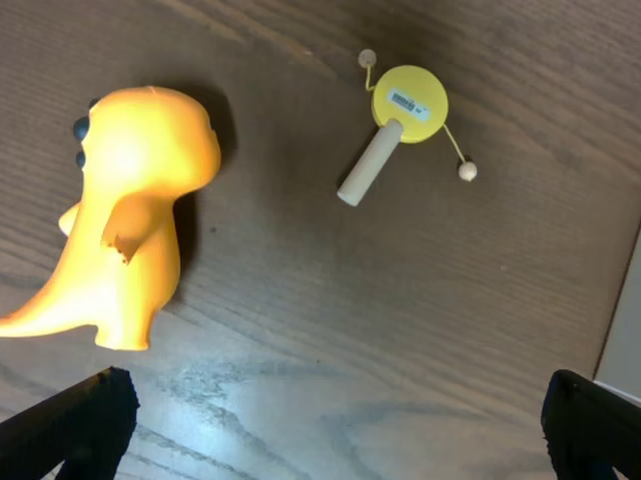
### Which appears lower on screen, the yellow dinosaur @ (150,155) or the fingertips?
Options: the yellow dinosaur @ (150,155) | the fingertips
the fingertips

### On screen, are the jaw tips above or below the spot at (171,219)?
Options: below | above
below

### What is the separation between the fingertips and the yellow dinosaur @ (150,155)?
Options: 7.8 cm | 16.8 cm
16.8 cm

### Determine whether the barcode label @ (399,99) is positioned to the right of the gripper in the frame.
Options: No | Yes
Yes

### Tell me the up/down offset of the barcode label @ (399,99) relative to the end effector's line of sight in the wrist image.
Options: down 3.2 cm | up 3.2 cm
up 3.2 cm

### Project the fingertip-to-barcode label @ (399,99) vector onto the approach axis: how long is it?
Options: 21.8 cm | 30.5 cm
21.8 cm

